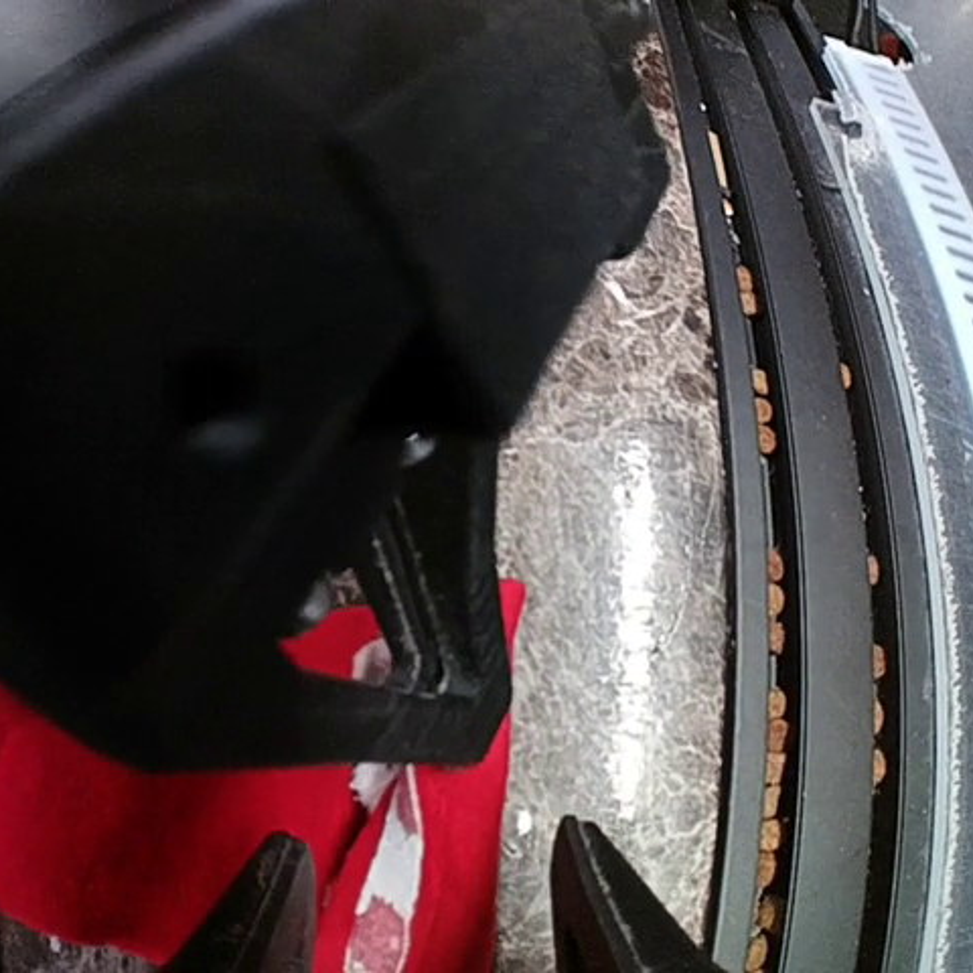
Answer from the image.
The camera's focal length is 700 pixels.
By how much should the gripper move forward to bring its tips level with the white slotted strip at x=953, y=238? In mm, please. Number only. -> 147
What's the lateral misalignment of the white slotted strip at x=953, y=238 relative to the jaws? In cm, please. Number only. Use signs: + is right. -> +19.1
